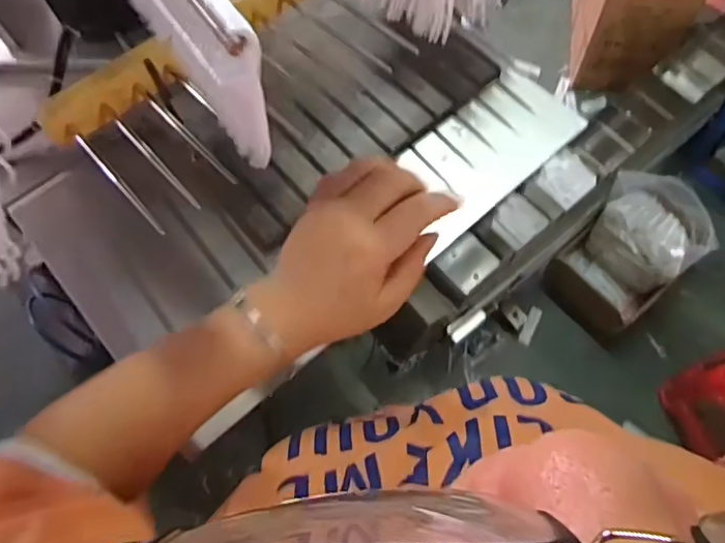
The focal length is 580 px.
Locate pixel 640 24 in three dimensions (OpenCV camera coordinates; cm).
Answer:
(79.2, -70.4, 158.1)

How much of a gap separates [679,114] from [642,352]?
601 mm

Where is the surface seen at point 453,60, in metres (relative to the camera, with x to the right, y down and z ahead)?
(0.091, -0.211, 0.566)

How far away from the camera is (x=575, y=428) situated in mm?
327

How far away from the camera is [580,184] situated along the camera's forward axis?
1.260 meters

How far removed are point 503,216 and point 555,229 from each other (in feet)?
0.383

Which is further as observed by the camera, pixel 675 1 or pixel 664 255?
pixel 675 1

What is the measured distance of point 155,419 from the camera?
32.7cm

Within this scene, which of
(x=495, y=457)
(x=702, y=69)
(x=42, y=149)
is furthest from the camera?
(x=702, y=69)

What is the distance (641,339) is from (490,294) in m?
0.518

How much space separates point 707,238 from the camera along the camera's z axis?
4.082 ft

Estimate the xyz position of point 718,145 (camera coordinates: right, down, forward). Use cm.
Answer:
(96.1, -34.1, 150.3)

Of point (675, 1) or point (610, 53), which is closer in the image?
point (675, 1)

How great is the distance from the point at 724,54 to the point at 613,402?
3.039ft

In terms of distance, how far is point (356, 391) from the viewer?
1.493m

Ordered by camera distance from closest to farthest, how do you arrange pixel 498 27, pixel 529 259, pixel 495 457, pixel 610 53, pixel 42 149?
pixel 495 457, pixel 42 149, pixel 529 259, pixel 610 53, pixel 498 27

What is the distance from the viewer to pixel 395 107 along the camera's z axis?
561 millimetres

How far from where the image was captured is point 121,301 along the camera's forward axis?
48.2cm

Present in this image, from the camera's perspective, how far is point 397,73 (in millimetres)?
575

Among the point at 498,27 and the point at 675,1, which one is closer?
the point at 675,1

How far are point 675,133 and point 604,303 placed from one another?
460mm

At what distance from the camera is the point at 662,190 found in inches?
51.69

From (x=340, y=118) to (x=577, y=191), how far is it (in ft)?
2.804
